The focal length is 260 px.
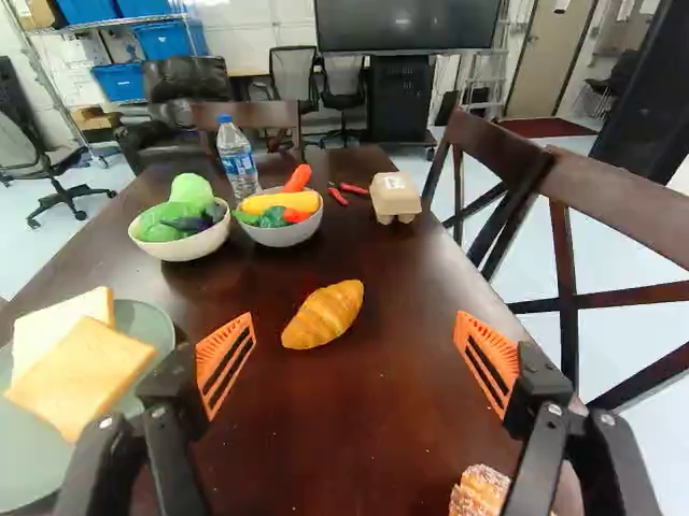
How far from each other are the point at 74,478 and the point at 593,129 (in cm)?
522.7

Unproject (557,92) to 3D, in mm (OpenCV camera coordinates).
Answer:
(3061, -2698, 3797)

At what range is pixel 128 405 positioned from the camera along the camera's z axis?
0.26 metres

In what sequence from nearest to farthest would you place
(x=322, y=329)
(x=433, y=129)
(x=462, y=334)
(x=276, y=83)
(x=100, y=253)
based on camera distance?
(x=462, y=334) < (x=322, y=329) < (x=100, y=253) < (x=276, y=83) < (x=433, y=129)

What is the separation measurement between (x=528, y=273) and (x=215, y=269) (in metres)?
1.51

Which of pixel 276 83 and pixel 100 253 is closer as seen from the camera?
pixel 100 253

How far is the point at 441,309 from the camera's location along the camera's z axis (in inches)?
15.20

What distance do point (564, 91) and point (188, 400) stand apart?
5647 mm

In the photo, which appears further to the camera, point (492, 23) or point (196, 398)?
point (492, 23)

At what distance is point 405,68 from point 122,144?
2.49 m

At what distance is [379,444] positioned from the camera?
0.853 feet

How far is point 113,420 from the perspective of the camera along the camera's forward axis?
102 mm

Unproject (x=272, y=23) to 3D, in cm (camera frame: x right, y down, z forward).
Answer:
(-81.2, -242.3, 245.1)

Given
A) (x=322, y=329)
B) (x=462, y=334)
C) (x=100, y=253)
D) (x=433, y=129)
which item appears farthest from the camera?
(x=433, y=129)

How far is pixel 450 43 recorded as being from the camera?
7.732ft

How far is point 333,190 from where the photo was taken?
0.65 meters

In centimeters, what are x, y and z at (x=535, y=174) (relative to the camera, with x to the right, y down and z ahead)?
(34.9, -18.5, 49.4)

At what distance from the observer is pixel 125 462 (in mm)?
101

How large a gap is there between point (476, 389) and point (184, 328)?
398mm

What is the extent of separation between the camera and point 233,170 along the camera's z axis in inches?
20.22

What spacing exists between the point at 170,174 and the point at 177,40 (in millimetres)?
2224

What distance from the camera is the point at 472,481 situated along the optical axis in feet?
0.65
